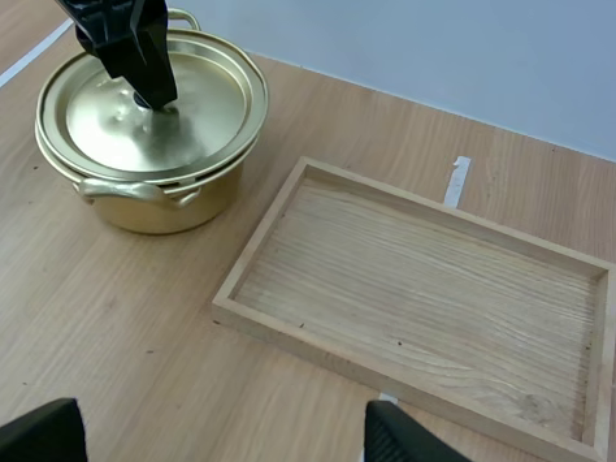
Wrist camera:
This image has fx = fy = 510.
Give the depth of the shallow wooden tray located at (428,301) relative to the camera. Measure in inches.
14.4 in or so.
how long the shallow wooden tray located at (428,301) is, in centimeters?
25.9 cm, roughly.
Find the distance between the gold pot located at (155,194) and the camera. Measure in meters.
Close to 0.312 m.
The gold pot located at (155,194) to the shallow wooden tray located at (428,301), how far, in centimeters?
Around 20.4 cm.
